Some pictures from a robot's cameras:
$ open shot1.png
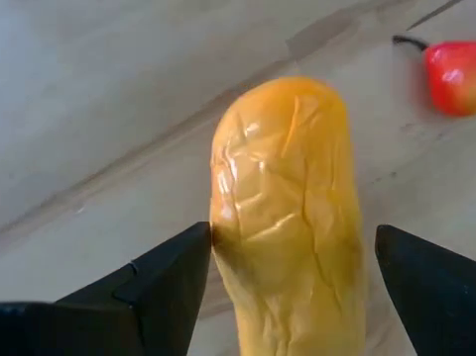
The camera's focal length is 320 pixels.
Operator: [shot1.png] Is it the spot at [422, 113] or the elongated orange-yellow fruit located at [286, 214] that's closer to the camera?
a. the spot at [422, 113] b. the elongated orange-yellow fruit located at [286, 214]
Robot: b.
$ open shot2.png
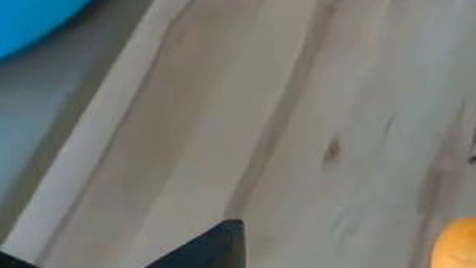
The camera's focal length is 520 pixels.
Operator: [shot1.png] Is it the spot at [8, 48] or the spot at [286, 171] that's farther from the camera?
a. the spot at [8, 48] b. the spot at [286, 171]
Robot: a.
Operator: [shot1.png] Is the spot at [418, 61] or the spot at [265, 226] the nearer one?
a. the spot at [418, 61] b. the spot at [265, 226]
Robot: b.
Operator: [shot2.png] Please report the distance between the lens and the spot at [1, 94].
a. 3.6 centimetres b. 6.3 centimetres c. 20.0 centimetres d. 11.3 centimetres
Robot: c.
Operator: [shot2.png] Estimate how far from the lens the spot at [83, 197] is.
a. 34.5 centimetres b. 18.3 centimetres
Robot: a.
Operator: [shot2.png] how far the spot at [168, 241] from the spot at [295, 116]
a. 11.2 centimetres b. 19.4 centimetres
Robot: a.
